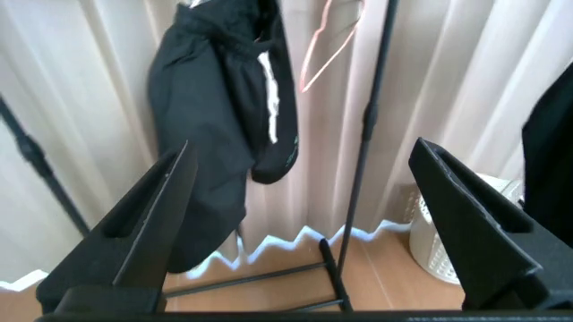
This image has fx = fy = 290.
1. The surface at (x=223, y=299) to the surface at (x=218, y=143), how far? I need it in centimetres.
90.0 cm
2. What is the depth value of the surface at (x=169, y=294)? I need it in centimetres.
121.6 cm
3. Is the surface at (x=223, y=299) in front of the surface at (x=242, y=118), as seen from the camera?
No
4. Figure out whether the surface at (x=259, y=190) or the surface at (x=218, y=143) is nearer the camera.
The surface at (x=218, y=143)
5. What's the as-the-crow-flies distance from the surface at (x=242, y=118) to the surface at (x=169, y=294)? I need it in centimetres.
99.2 cm
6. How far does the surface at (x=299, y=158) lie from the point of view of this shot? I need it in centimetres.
108.3 cm
